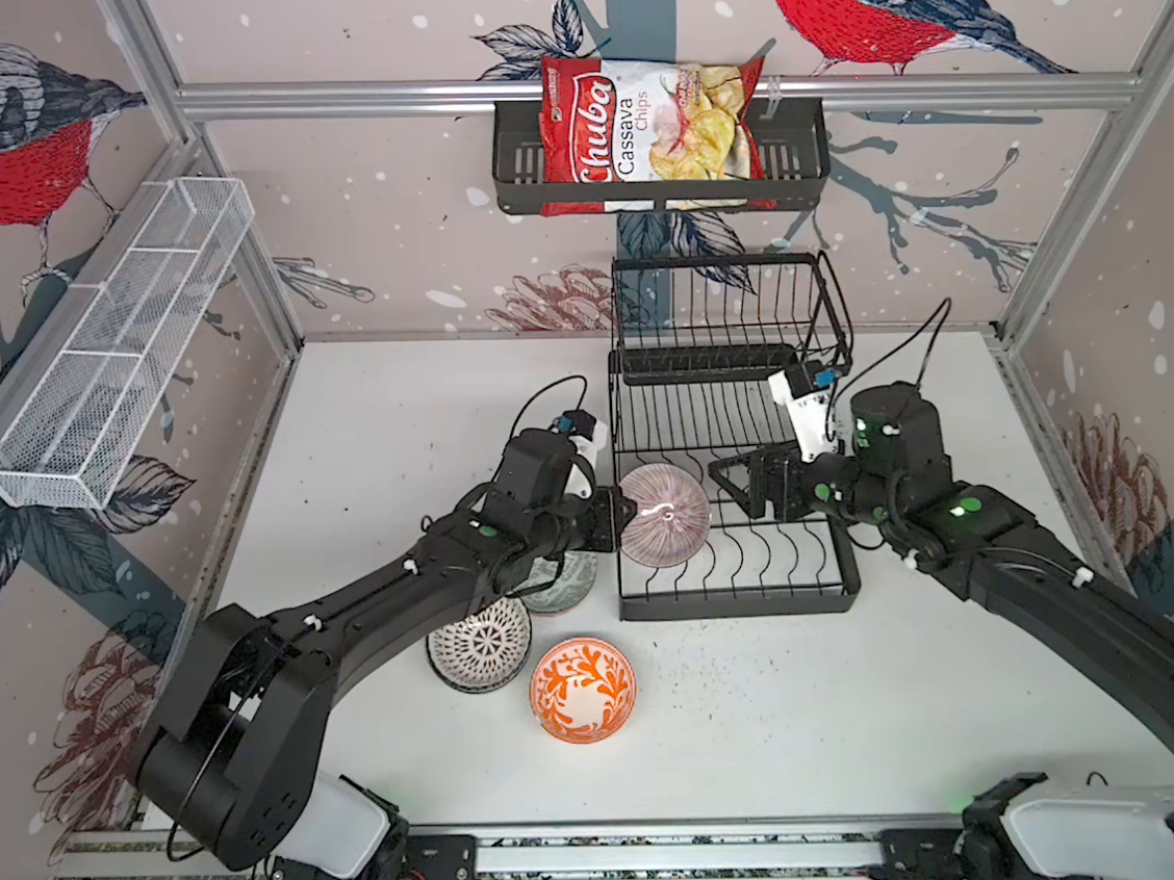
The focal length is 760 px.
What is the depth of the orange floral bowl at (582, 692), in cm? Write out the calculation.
True span ~ 12.2 cm
Edges: (542, 652), (622, 733)
Span in pixels = sqrt((622 - 542)**2 + (733 - 652)**2) = 114 px
Distance from the camera = focal length * true span / span in pixels = 760 * 12.2 / 114 = 81.3 cm
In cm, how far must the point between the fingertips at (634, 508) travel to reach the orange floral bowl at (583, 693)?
21.8
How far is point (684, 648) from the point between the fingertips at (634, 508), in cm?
18.4
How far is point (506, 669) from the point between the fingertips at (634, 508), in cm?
22.6
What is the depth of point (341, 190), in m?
1.08
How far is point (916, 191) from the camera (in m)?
1.09
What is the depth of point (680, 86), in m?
0.87
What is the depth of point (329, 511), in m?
1.03
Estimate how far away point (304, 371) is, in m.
1.20
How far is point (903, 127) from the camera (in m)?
1.01
